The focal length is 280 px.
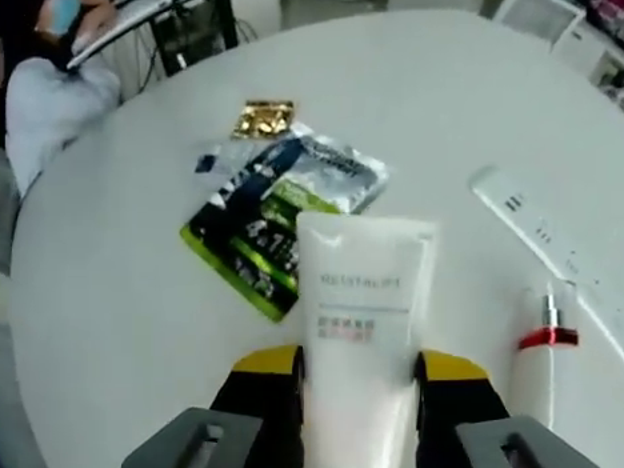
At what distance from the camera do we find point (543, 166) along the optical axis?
0.228 m

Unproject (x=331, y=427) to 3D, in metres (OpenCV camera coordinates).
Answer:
(0.005, 0.091, 0.110)

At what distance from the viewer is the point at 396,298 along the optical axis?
9.4 centimetres

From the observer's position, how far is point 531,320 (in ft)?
0.518

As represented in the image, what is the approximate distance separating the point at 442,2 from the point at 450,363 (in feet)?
8.681

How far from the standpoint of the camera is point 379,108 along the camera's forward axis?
11.13 inches

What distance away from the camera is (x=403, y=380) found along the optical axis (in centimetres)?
10.1

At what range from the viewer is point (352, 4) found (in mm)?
2539

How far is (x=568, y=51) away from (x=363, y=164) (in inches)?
77.33

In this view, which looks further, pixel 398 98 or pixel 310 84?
pixel 310 84

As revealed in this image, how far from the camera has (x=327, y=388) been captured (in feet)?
0.350

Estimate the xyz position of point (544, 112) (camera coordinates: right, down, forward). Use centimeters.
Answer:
(32.9, -17.7, 27.7)

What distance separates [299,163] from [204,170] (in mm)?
95

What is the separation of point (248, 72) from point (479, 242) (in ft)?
1.198

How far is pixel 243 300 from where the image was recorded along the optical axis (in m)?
0.193

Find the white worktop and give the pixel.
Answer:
(119, 314)

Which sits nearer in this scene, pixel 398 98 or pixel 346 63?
pixel 398 98

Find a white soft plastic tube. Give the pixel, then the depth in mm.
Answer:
(359, 340), 98 mm

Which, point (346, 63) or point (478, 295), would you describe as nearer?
point (478, 295)
